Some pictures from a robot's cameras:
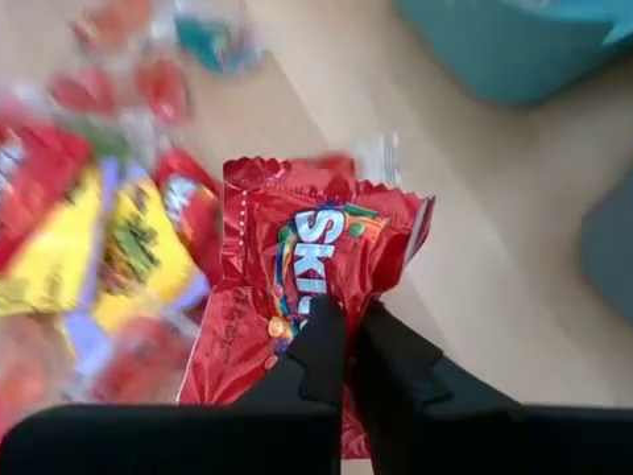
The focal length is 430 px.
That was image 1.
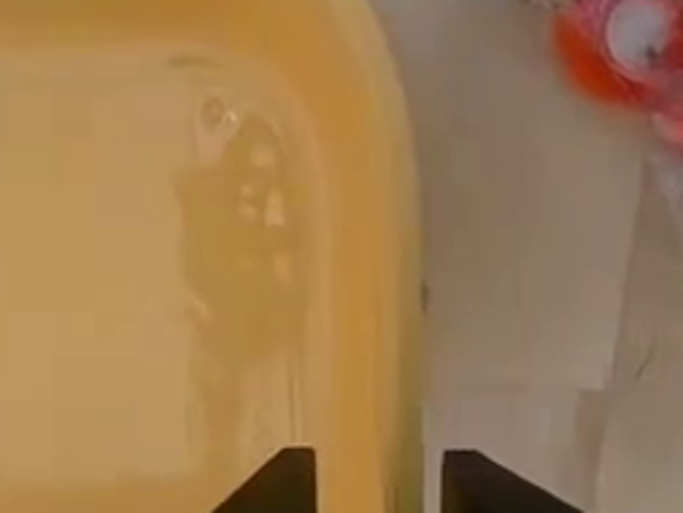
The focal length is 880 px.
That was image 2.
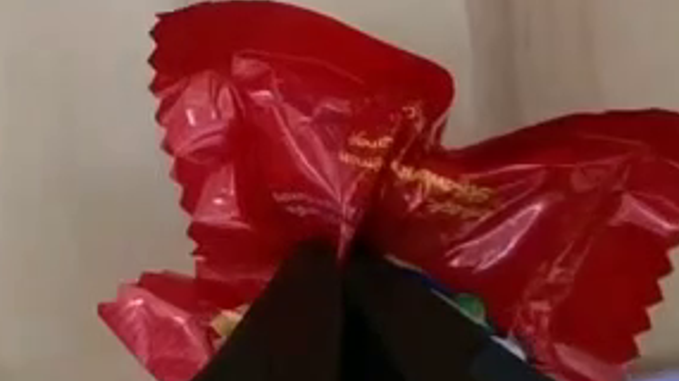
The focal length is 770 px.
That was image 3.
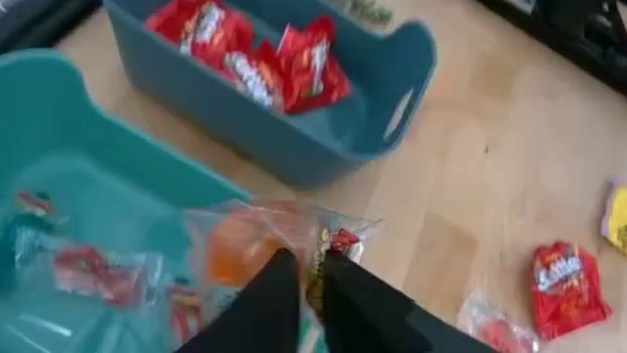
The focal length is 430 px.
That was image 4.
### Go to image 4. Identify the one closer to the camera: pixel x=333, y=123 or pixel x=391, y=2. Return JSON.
{"value": "pixel x=333, y=123"}

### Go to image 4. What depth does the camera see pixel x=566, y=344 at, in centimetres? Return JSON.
{"value_cm": 33.6}

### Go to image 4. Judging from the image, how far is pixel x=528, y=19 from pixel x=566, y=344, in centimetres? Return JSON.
{"value_cm": 33.2}

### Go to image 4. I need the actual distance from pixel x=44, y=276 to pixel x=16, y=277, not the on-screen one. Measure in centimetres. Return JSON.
{"value_cm": 1.5}

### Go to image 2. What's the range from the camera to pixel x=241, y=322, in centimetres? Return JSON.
{"value_cm": 16.7}

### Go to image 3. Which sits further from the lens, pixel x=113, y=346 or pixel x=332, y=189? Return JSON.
{"value": "pixel x=113, y=346"}

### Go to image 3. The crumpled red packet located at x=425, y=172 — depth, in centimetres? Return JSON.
{"value_cm": 10.3}

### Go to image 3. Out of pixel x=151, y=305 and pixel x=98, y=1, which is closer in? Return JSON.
{"value": "pixel x=151, y=305"}

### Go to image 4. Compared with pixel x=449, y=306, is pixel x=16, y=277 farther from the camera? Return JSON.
{"value": false}

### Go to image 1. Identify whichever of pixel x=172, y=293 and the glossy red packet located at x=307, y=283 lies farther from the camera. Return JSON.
{"value": "pixel x=172, y=293"}

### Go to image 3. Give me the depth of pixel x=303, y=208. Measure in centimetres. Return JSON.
{"value_cm": 10.2}

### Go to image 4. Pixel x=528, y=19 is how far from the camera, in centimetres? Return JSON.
{"value_cm": 48.5}

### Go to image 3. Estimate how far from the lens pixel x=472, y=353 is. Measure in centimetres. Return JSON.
{"value_cm": 7.3}

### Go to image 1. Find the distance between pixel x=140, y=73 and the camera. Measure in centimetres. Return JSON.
{"value_cm": 24.4}

